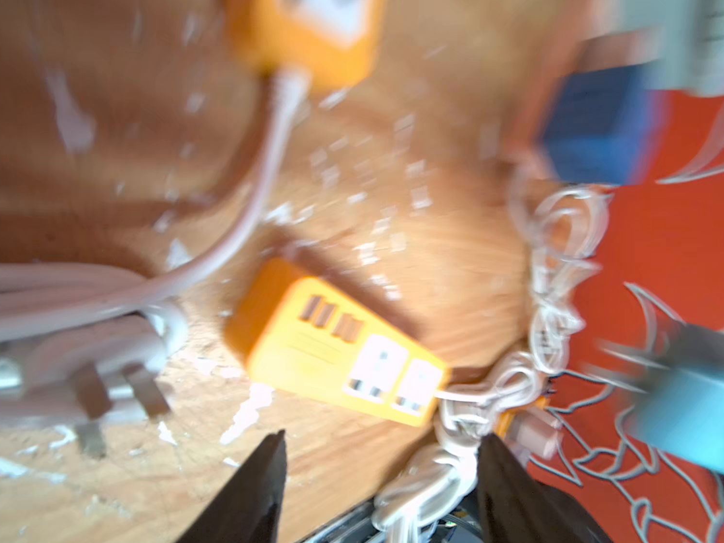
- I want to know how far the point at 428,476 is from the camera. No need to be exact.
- 28cm
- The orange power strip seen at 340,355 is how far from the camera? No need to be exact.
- 17cm
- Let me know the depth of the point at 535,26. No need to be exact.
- 26cm
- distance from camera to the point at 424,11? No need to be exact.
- 19cm
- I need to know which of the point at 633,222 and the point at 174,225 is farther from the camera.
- The point at 633,222
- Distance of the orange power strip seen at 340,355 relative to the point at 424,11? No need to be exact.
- 19cm
